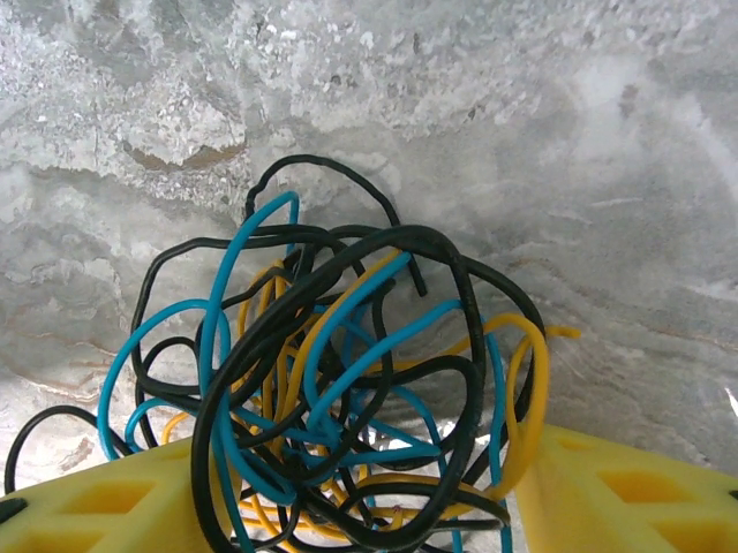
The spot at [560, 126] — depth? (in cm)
about 8 cm

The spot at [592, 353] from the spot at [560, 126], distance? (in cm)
about 4 cm

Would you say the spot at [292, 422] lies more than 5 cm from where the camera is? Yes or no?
yes

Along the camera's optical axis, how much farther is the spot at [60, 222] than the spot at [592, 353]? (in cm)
about 5 cm

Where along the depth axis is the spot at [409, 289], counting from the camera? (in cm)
about 10 cm

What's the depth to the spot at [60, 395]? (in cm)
about 16 cm

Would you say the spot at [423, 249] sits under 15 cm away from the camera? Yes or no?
yes

